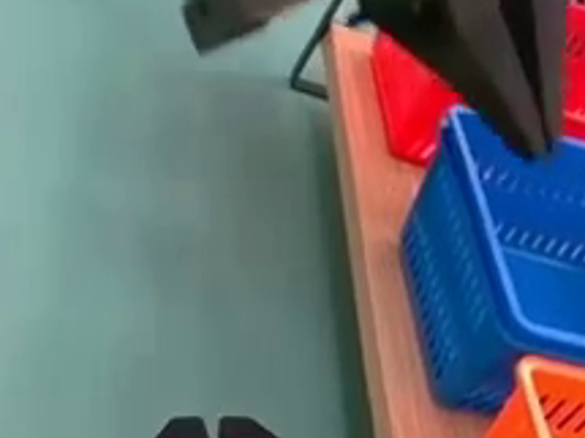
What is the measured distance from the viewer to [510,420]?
29.6 cm

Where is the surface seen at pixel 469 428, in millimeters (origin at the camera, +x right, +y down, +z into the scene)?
(65, 79, 343)

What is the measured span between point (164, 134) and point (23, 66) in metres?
0.075

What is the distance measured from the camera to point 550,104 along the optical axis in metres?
0.312

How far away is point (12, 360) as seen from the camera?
1.026ft

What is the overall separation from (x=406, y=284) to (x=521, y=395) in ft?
0.342

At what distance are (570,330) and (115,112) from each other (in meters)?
0.229

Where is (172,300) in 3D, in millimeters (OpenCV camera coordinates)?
(-50, 34, 370)

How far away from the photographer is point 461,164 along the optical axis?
35.5cm

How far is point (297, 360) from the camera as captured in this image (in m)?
0.379

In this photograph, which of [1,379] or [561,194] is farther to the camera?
[561,194]

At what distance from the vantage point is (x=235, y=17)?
272 mm

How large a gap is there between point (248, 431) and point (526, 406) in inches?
8.03

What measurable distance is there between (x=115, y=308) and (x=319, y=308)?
3.87 inches

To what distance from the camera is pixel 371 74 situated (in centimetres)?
47.7

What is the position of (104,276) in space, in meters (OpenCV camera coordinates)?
(-0.077, 0.023, 0.362)

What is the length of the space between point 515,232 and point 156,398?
0.587ft

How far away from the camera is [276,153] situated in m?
0.468

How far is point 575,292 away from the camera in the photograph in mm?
424

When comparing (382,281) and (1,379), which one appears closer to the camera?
(1,379)

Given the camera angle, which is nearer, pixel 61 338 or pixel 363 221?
pixel 61 338
